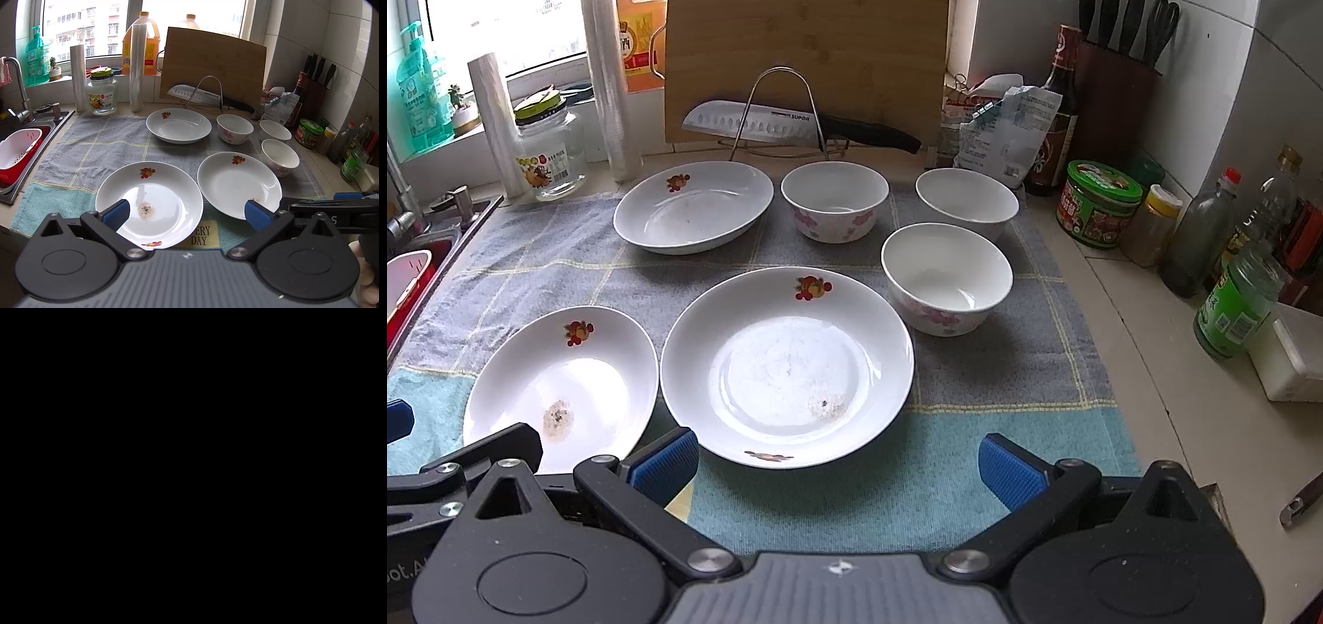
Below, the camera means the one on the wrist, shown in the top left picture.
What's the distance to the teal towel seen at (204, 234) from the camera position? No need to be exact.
278 mm
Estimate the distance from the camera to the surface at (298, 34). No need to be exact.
476 mm
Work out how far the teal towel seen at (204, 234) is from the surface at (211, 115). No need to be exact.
441 mm
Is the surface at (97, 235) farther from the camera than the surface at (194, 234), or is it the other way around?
the surface at (194, 234)
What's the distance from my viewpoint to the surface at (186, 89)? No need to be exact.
536 mm
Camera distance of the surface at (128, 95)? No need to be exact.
616 mm
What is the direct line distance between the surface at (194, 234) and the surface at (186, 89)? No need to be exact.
436 mm
